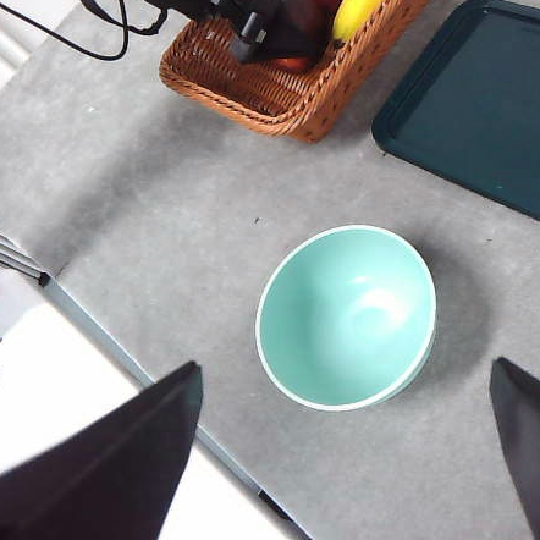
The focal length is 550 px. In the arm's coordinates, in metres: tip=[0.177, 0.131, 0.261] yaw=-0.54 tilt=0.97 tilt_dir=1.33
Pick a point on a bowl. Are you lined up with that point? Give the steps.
Bowl: at (345, 323)
Spot straight below the gripper: (510, 498)
Gap right in the image ≈ -0.099 m
Gap up in the image ≈ 0.119 m
Image right, in the arm's axes = (cos(yaw), sin(yaw)) = (cos(-0.54), sin(-0.54)) = (0.858, -0.514)
Image up, in the arm's axes = (-sin(yaw), cos(yaw)) = (0.514, 0.858)
Move = gap right × image right + gap up × image up = -0.099 × (0.858, -0.514) + 0.119 × (0.514, 0.858) = (-0.024, 0.153) m
Goal = tip + move = (0.177, 0.131) + (-0.024, 0.153) = (0.153, 0.284) m
Distance to move = √((-0.024)² + 0.153²) = 0.155 m
Lined up (within 0.02 m)? 0.155 ≥ 0.02, so no
